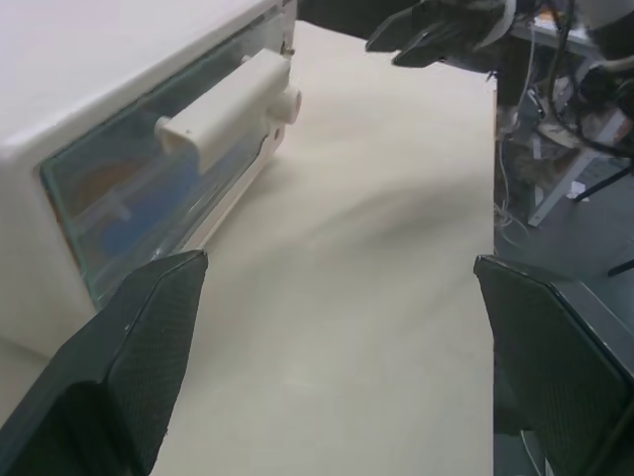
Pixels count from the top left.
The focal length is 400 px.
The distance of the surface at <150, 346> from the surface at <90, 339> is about 1.0 cm.
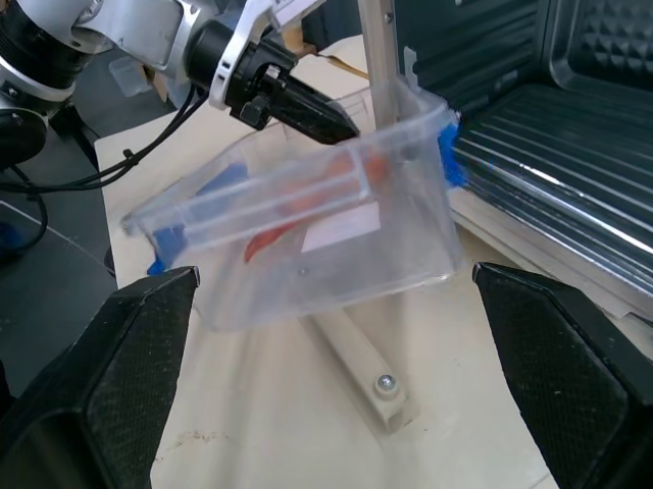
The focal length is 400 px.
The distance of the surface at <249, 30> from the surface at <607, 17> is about 29.8 cm.
